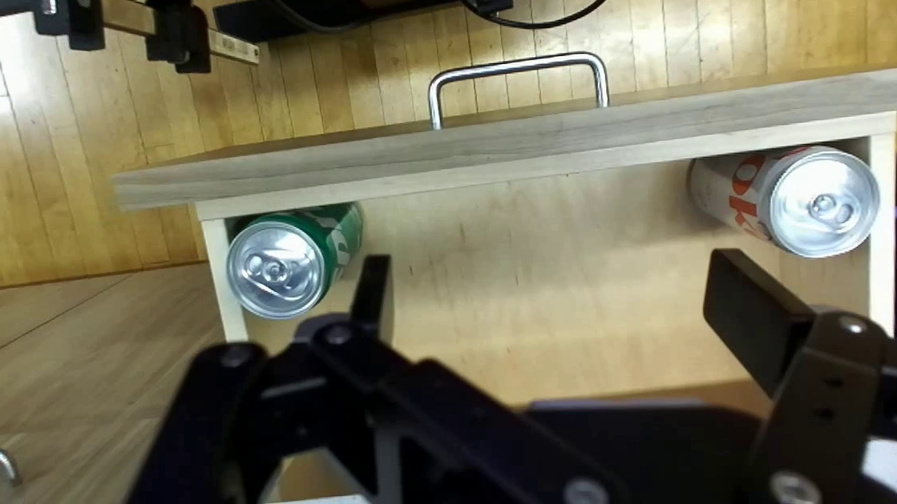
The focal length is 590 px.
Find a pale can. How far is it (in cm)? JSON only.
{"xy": [796, 199], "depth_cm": 29.3}
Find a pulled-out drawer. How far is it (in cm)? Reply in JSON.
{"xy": [563, 139], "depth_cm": 28.8}
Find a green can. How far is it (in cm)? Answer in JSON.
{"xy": [289, 263], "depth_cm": 30.7}
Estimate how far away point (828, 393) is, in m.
0.087
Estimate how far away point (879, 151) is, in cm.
29.9
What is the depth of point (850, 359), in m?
0.098
